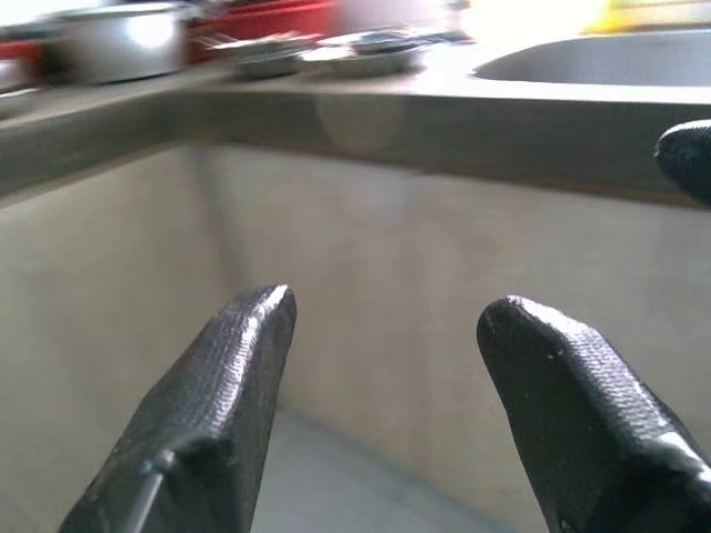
Query: distance the point at (471, 253) and the point at (442, 468)
(in cm) Number only.
Result: 51
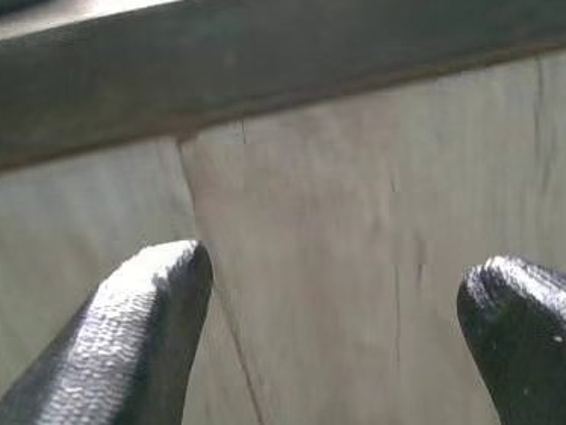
Query: distance the point at (245, 8) and the point at (477, 232)
(in cm) Number only.
Result: 27
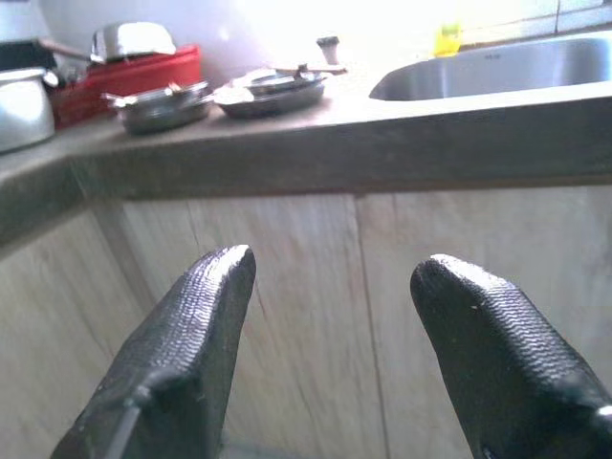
Query: distance the point at (549, 297) and the point at (142, 33)
(in cm) Number only.
Result: 92
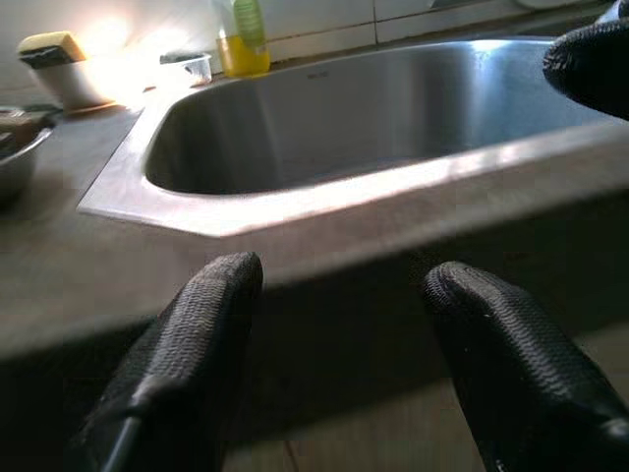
Query: distance the point at (27, 312) and the point at (523, 263)
(in cm) Number only.
Result: 17
